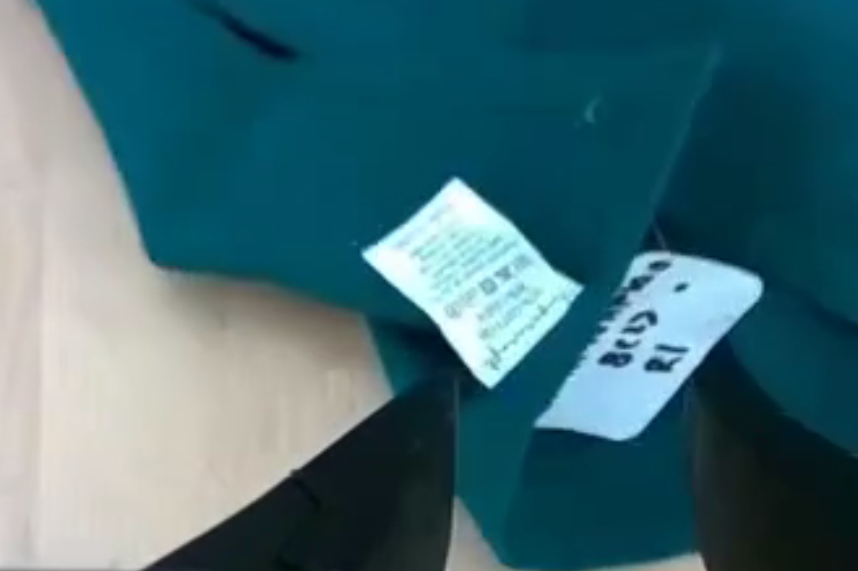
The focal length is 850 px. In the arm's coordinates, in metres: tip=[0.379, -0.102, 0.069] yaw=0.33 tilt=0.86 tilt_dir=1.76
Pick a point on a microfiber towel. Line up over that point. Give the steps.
Microfiber towel: pixel (509, 126)
Going straight down, the gripper lands at: (484, 530)
Error right in the picture ≈ 0.002 m
Error up in the picture ≈ 0.090 m
Picture right, in the arm's axes = (cos(yaw), sin(yaw)) = (cos(0.33), sin(0.33)) = (0.946, 0.324)
Picture up, in the arm's axes = (-sin(yaw), cos(yaw)) = (-0.324, 0.946)
Move = error right × picture right + error up × picture up = 0.002 × (0.946, 0.324) + 0.090 × (-0.324, 0.946) = (-0.027, 0.086) m
Goal = tip + move = (0.379, -0.102) + (-0.027, 0.086) = (0.352, -0.016) m
Length of the move = √((-0.027)² + 0.086²) = 0.090 m
Lined up to begin with (within 0.02 m)? 0.090 ≥ 0.02, so no
